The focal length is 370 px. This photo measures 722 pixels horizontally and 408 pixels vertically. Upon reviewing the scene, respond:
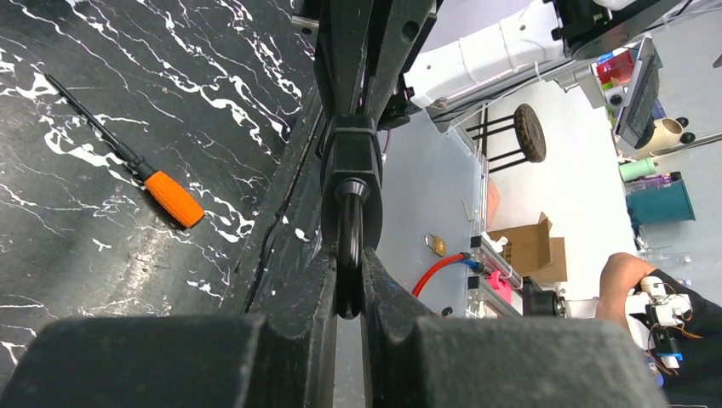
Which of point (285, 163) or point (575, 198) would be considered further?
point (575, 198)

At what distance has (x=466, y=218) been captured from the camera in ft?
2.996

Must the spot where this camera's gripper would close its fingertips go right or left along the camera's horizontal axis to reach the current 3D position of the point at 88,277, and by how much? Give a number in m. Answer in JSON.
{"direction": "left", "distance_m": 0.230}

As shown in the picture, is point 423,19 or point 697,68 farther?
point 697,68

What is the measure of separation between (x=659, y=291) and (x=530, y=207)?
1.787 metres

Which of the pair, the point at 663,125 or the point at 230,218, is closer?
the point at 230,218

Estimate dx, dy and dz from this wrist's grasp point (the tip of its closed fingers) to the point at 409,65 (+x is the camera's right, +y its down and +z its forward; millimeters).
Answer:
(37, -107, 80)

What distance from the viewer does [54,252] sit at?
0.304 meters

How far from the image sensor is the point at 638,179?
7.650 feet

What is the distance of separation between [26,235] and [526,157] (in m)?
2.107

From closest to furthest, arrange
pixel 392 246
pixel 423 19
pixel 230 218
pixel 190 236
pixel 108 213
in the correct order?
pixel 423 19
pixel 108 213
pixel 190 236
pixel 230 218
pixel 392 246

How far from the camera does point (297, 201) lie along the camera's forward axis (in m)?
0.522

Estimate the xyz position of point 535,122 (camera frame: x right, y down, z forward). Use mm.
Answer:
(1015, -476, 2054)

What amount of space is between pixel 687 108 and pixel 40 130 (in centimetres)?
328.3

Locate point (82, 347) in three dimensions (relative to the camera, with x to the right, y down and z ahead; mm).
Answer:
(-24, 12, 32)

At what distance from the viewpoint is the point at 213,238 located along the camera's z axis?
0.412 metres

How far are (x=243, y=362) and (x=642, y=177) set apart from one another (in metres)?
2.956

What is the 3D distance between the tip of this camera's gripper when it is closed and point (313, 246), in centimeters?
37.8

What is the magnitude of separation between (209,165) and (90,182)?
0.123 meters

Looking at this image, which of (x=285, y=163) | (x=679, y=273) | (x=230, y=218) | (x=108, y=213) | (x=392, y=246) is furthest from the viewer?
(x=679, y=273)

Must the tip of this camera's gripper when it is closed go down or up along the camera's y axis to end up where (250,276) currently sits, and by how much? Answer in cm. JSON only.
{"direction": "down", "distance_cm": 6.5}

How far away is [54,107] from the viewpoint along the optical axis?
32.7 centimetres

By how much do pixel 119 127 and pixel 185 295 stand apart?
0.182 m

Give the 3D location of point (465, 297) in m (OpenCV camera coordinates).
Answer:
(0.247, 0.201, 0.817)

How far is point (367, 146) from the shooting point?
0.149 m

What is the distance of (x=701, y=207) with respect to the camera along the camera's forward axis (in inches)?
84.18

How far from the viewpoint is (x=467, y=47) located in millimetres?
470
